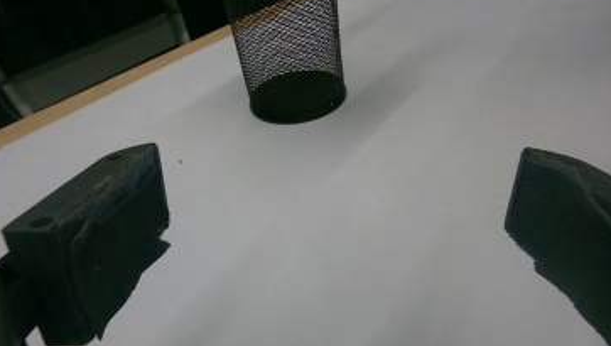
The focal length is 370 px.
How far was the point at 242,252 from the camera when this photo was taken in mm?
194

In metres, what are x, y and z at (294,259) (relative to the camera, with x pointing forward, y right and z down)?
(0.185, -0.005, 0.044)

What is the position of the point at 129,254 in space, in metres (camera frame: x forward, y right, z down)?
(0.073, -0.035, 0.016)

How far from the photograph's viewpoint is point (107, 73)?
5.332 feet

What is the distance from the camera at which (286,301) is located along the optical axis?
0.167 metres

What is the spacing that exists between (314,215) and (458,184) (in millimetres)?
85

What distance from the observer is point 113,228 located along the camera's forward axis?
6.9 cm

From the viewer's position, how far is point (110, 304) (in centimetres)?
6.8

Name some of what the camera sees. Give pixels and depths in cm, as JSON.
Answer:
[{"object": "cup", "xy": [287, 53], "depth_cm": 25.9}]

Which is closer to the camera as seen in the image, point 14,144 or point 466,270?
point 466,270

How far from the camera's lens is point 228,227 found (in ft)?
0.689

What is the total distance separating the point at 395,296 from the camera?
0.161 metres

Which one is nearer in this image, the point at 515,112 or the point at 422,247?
the point at 422,247

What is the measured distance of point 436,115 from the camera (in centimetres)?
27.0

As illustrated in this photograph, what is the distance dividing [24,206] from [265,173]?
0.169 meters

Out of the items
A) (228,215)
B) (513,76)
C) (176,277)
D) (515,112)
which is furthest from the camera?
(513,76)

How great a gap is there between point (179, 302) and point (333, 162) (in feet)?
0.409

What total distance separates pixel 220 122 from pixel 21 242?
0.847 feet
